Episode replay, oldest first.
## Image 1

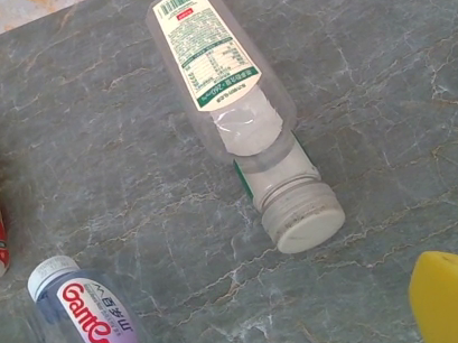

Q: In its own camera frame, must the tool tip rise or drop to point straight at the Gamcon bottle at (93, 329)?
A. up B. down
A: B. down
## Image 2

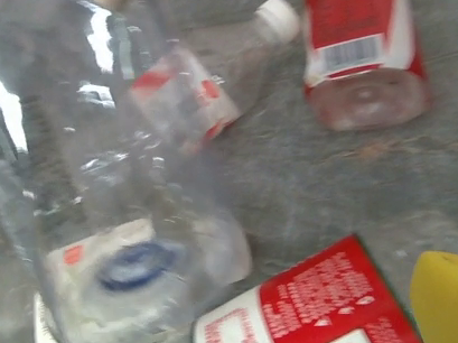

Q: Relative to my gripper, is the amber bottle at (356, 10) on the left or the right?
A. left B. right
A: B. right
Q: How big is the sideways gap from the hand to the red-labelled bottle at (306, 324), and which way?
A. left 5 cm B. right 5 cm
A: B. right 5 cm
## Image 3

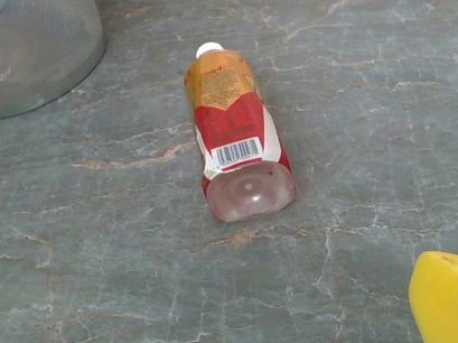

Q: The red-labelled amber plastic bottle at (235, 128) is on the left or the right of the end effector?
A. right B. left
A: A. right
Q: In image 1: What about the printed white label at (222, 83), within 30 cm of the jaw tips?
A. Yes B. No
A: A. Yes
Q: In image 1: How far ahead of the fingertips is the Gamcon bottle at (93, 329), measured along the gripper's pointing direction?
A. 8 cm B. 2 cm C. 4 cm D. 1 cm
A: A. 8 cm
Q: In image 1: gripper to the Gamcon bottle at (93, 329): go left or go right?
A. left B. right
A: A. left
